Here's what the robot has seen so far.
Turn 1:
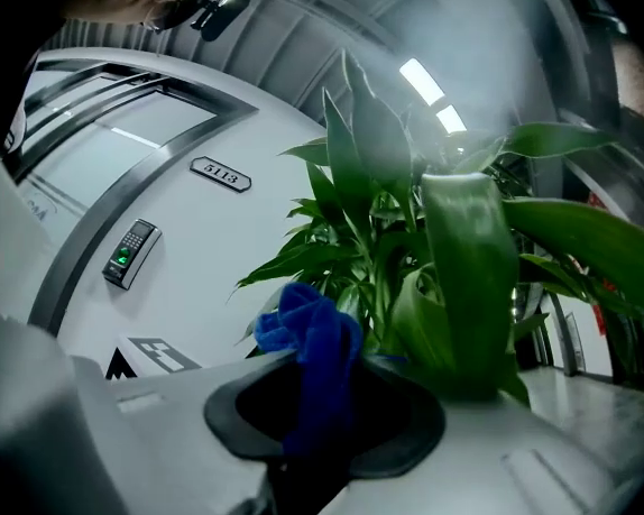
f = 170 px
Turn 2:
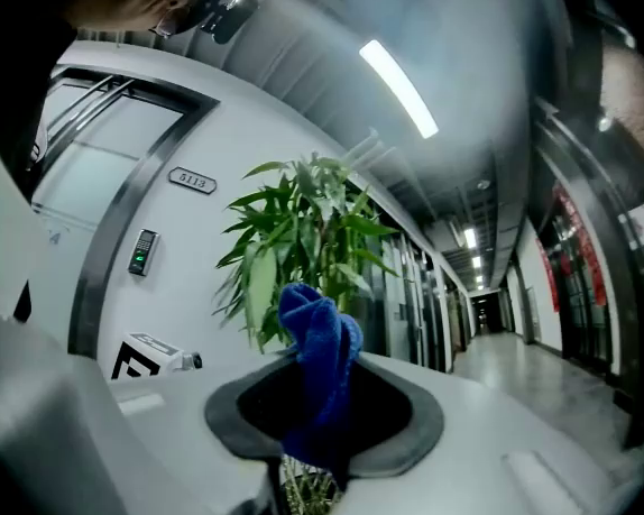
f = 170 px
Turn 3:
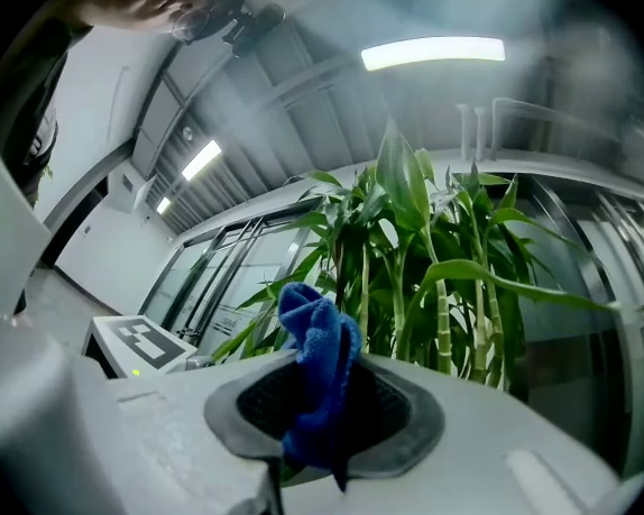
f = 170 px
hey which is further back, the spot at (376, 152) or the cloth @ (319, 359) spot at (376, 152)
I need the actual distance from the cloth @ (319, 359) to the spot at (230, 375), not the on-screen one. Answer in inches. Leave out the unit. 1.7
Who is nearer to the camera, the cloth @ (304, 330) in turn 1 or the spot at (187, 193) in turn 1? cloth @ (304, 330) in turn 1
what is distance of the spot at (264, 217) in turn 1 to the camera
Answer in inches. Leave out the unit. 24.8
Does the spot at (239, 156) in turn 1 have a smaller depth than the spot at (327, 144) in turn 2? Yep.
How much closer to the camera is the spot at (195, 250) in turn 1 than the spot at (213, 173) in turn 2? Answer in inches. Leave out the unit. 15.7
